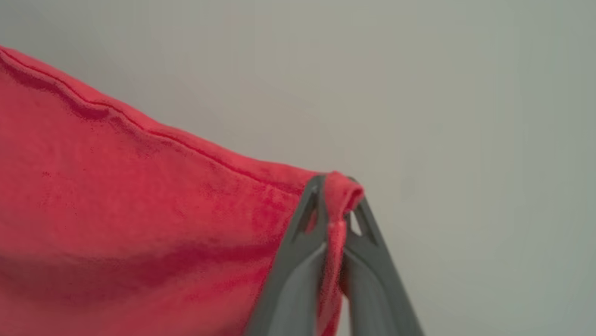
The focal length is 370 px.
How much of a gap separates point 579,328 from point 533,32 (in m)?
0.23

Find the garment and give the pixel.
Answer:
(63, 222)

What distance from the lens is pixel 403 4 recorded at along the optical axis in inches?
11.69

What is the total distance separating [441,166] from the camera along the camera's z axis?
0.881 feet

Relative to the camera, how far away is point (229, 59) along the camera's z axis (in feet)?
0.84

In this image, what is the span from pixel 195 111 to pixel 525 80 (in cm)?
26.5

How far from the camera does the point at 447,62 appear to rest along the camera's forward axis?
0.974ft

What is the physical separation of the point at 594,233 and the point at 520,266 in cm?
8.5

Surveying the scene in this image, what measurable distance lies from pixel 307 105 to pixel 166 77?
105 millimetres

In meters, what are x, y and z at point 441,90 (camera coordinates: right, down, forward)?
(0.119, -0.064, 0.299)

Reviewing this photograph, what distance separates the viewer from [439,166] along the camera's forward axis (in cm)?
26.8

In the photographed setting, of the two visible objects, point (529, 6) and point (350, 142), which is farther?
point (529, 6)

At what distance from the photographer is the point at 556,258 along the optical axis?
0.846ft

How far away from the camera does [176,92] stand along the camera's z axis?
276 mm

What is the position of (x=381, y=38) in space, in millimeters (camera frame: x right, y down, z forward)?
(69, -107, 299)

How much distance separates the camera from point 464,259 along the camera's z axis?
0.864ft
